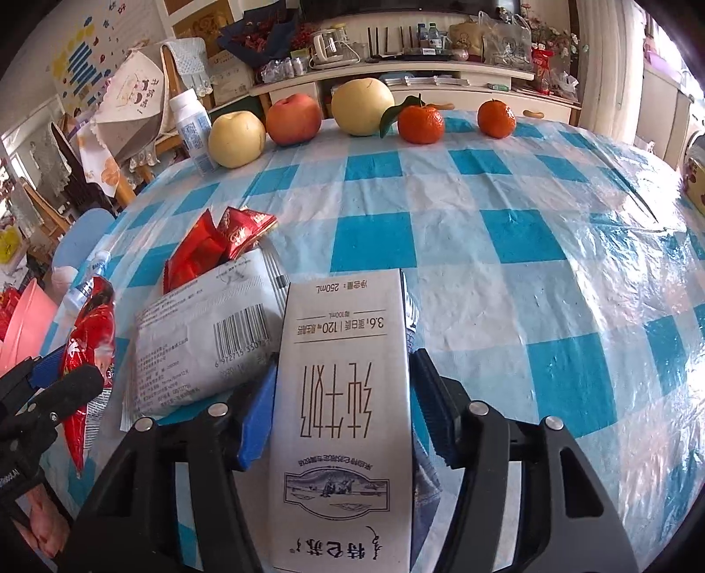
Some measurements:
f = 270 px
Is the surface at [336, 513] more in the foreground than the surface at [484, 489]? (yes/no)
no

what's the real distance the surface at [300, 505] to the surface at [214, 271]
approx. 145 mm

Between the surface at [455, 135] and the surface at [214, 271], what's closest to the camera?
the surface at [214, 271]

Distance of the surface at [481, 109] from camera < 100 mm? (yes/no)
no

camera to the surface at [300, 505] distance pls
approx. 70 mm

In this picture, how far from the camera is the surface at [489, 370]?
approx. 116 mm

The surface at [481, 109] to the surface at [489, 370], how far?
approx. 317 mm

